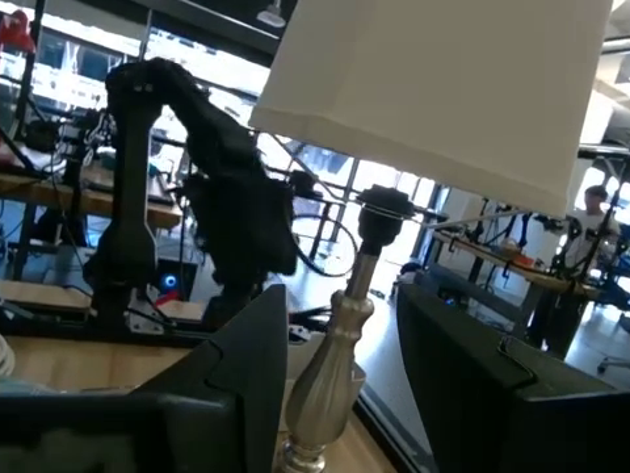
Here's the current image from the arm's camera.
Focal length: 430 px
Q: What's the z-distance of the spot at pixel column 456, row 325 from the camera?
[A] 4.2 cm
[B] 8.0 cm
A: B
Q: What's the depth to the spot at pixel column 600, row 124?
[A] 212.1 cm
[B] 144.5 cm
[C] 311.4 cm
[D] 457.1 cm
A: D
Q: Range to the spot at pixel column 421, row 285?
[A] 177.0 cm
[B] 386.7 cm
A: B
